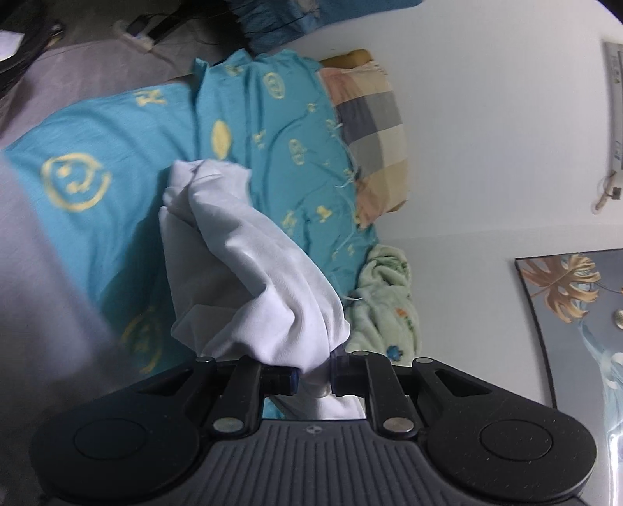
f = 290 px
Input: In this image, which is closer: point <528, 257> or point <484, 344>?
1. point <484, 344>
2. point <528, 257>
Output: 1.
Input: is the camera less than 1.8 metres away from point <495, 78>
1. No
2. Yes
Output: 2.
Input: At what distance from the camera does point <480, 292> appear?
1. 0.7 metres
2. 1.2 metres
Output: 2.
Input: Point <422, 269> vs point <376, 338>: how much deeper into the scene is the first?
1. 1.6 metres
2. 7.0 metres
3. 0.8 metres
4. 3.3 metres
Output: 3.
Input: Point <425, 304> closer than 0.7 metres to the lens?
1. Yes
2. No
Output: 2.
Input: How far does point <528, 257> sit from point <480, 292>?
1. 0.4 metres
2. 0.8 metres
Output: 1.
